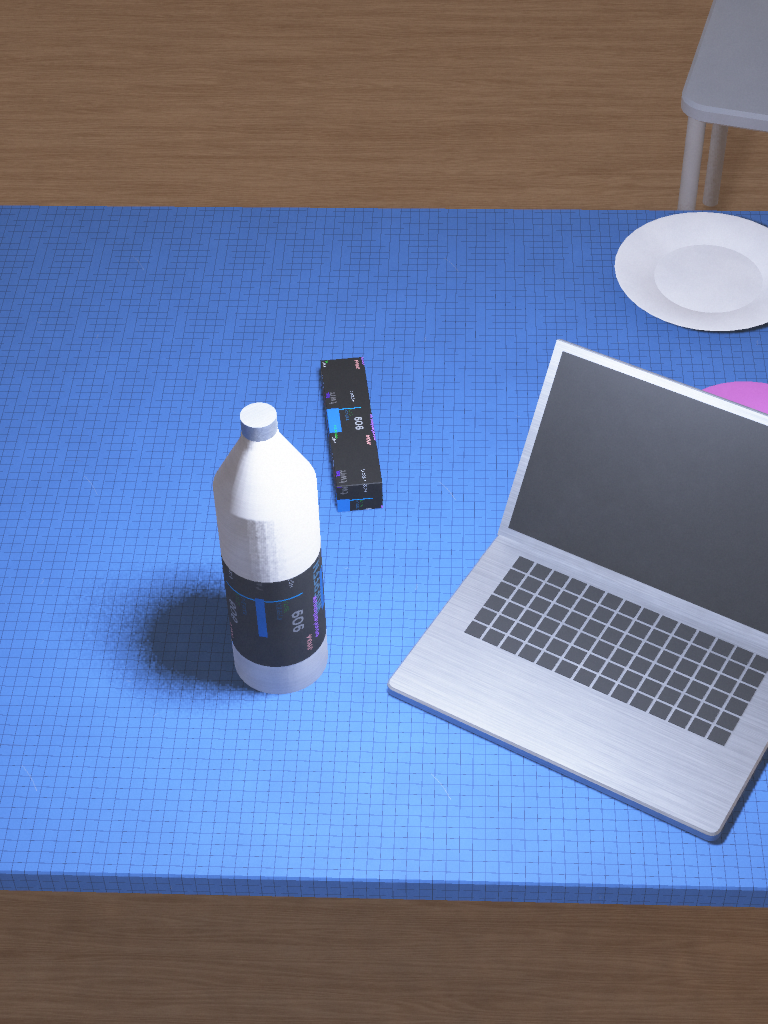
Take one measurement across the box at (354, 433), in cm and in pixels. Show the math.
Physical size ≈ 4.8 cm
Endpoints: (328, 437), (374, 431)
Size in the image = √((374 - 328)² + (437 - 431)²) = 46 px
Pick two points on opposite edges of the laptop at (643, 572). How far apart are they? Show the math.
Physical size ≈ 37.6 cm
Endpoints: (553, 768), (724, 398)
Size in the image = √((724 - 553)² + (768 - 398)²) = 408 px
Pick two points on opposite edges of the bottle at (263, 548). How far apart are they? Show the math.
Physical size ≈ 8.5 cm
Endpoints: (221, 551), (320, 544)
Size in the image = √((320 - 221)² + (551 - 544)²) = 99 px
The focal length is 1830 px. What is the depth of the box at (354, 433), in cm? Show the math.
Distance from the camera = focal length × physical size / size in the image = 1830 × 4.8 / 46 = 191.0 cm
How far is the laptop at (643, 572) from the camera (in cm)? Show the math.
Distance from the camera = focal length × physical size / size in the image = 1830 × 37.6 / 408 = 168.6 cm
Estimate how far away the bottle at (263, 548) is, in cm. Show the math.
Distance from the camera = focal length × physical size / size in the image = 1830 × 8.5 / 99 = 157.1 cm
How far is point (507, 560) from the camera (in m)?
1.78
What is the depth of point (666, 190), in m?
3.35
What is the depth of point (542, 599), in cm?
173.9
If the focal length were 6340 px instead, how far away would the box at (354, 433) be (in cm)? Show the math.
Distance from the camera = focal length × physical size / size in the image = 6340 × 4.8 / 46 = 661.6 cm
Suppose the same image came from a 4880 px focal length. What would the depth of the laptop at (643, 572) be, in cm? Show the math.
Distance from the camera = focal length × physical size / size in the image = 4880 × 37.6 / 408 = 449.7 cm
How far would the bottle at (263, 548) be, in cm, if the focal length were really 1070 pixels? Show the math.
Distance from the camera = focal length × physical size / size in the image = 1070 × 8.5 / 99 = 91.9 cm
